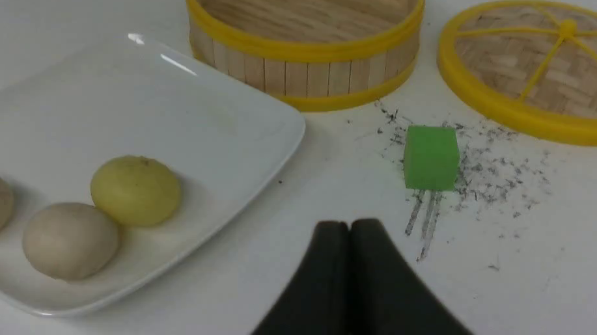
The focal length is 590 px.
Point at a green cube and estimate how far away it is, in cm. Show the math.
Location: (431, 150)
Edges: (429, 189), (433, 126)
Size in pixels = √((433 - 429)² + (189 - 126)²) = 63 px
Real size ≈ 4.6 cm
Distance from the camera = focal length · real size / size in pixels = 590 · 4.6 / 63 = 43.1 cm
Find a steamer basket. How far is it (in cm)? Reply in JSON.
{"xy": [306, 5], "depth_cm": 59.9}
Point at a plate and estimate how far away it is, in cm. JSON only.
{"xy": [127, 99], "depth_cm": 49.7}
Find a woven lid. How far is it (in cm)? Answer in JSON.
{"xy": [587, 82], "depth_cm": 49.8}
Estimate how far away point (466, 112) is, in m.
0.51
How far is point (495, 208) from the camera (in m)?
0.42
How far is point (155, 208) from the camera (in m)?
0.37
